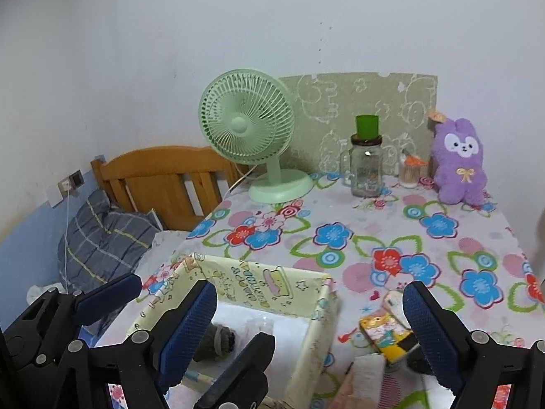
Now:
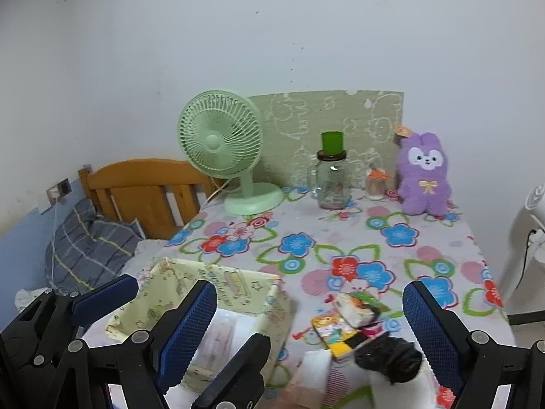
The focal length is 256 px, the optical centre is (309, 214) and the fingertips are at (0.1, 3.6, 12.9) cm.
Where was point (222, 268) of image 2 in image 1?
[260, 265]
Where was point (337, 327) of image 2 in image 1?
[389, 328]
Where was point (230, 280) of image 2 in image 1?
[270, 279]
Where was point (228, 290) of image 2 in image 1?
[266, 290]
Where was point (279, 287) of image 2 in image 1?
[330, 288]
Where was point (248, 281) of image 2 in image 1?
[292, 281]
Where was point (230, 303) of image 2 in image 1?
[268, 304]
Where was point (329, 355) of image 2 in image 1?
[382, 360]
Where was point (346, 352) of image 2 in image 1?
[400, 356]
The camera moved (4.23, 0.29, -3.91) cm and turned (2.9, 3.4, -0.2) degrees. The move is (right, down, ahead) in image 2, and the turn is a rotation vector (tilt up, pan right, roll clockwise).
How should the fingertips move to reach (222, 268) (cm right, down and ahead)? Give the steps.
In image 1: (260, 265)
Lens distortion: too large to triangulate
Estimated depth ≈ 32.5 cm
Right of the camera ≈ -11.6 cm
Down from the camera ≈ 7.2 cm
Offset = (right, down, depth) - fingertips = (-11.6, 7.2, 32.5) - (0.1, 3.6, 12.9) = (-11.7, 3.6, 19.6) cm
Would the fingertips close on that exact spot? no
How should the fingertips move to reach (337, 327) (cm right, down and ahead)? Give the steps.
In image 1: (389, 328)
Lens distortion: too large to triangulate
Estimated depth ≈ 31.6 cm
Right of the camera ≈ 3.8 cm
Down from the camera ≈ 15.1 cm
Offset = (right, down, depth) - fingertips = (3.8, 15.1, 31.6) - (0.1, 3.6, 12.9) = (3.7, 11.5, 18.7) cm
Would the fingertips close on that exact spot? no
